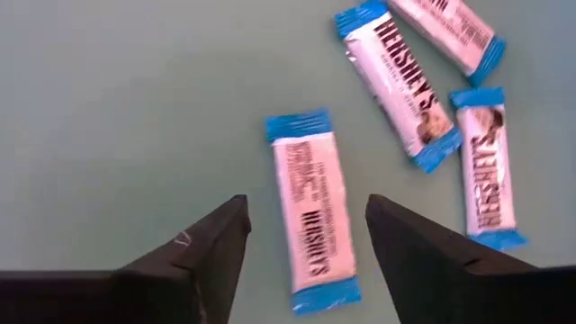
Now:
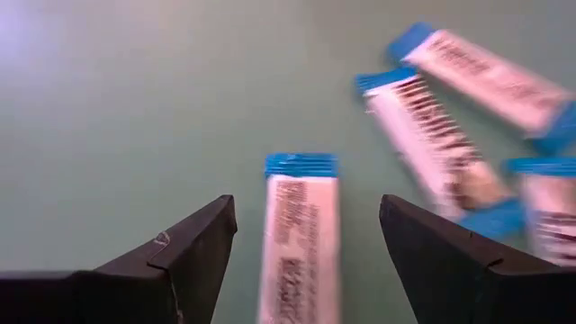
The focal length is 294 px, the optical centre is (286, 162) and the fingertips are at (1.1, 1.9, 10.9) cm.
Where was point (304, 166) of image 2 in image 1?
[303, 124]
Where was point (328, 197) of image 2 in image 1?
[329, 151]
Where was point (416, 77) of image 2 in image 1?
[388, 18]
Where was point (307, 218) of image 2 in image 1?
[316, 174]
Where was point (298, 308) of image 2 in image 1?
[321, 245]
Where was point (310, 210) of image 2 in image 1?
[317, 166]
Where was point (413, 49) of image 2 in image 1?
out of view
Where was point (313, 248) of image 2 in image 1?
[326, 198]
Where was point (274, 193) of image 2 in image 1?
[283, 157]
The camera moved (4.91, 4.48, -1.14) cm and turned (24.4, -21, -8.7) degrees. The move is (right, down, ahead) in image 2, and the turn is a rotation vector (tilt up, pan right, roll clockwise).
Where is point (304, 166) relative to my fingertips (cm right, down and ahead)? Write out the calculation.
Same point in image 1: (303, 124)
Lens distortion: small
With the camera's turn undone = (303, 124) rotated by (-24.4, 21, 8.7) degrees = (419, 269)
Shift in x = 419 - 304 = 115 px
Pixels from centre = 419 - 286 = 133 px
Depth = (focal length × move right - pixels from centre × move ahead) / shift = (294 × 4.91 - 133 × (-1.14)) / 115 = (1443.54 - (-151.62)) / 115 = 1595.16 / 115 = 13.9 cm
Right of the camera = (x - centre x) × depth / focal length = (304 - 286) × 13.9 / 294 = 0.9 cm
Down from the camera = (y - centre y) × depth / focal length = (166 - 162) × 13.9 / 294 = 0.2 cm
From the fingertips = (right, down, depth) - fingertips = (0.9, 0.2, 13.9) - (1.1, 1.9, 10.9) = (-0.2, -1.7, 3.0) cm
Would closing now pinch that exact spot? no
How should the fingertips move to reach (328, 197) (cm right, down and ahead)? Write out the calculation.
Same point in image 1: (329, 151)
Lens distortion: small
With the camera's turn undone = (329, 151) rotated by (-24.4, 21, 8.7) degrees = (453, 310)
Shift in x = 453 - 328 = 125 px
Pixels from centre = 453 - 286 = 167 px
Depth = (focal length × move right - pixels from centre × move ahead) / shift = (294 × 4.91 - 167 × (-1.14)) / 125 = (1443.54 - (-190.38)) / 125 = 1633.92 / 125 = 13.1 cm
Right of the camera = (x - centre x) × depth / focal length = (328 - 286) × 13.1 / 294 = 1.9 cm
Down from the camera = (y - centre y) × depth / focal length = (197 - 162) × 13.1 / 294 = 1.6 cm
From the fingertips = (right, down, depth) - fingertips = (1.9, 1.6, 13.1) - (1.1, 1.9, 10.9) = (0.8, -0.3, 2.2) cm
Would closing now pinch that exact spot? no
